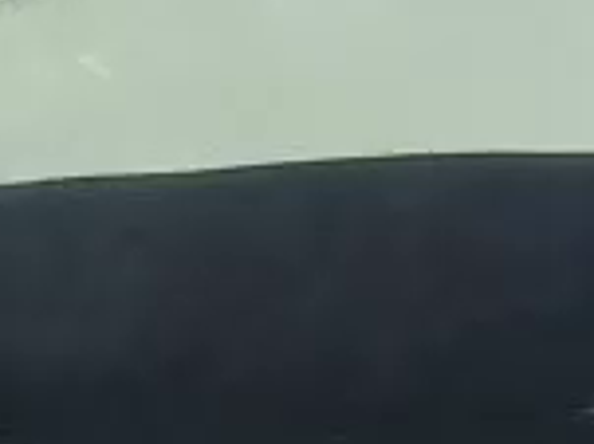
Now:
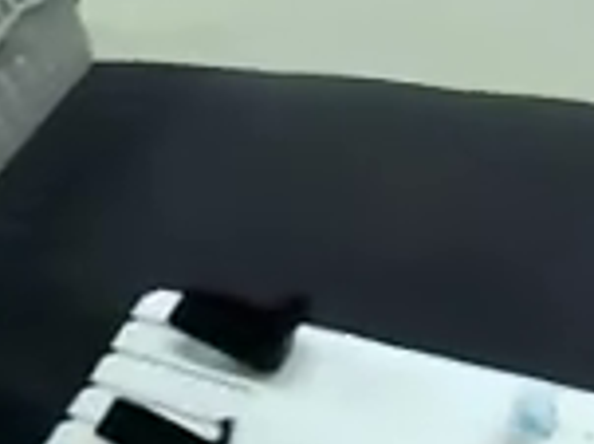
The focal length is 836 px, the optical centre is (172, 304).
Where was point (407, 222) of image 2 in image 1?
[110, 326]
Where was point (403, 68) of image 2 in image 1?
[231, 135]
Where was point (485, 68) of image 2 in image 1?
[313, 121]
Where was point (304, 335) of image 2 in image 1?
out of view
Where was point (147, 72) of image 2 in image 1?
out of view
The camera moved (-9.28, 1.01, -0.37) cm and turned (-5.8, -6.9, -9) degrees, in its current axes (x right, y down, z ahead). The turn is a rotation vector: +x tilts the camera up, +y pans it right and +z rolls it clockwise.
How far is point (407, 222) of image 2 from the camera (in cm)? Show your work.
Same point in image 1: (110, 326)
Lens distortion: too large to triangulate
Depth by eye ≈ 38.9 cm
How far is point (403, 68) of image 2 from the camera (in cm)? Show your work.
Same point in image 1: (231, 135)
Lens distortion: too large to triangulate
Depth by eye ≈ 175.2 cm
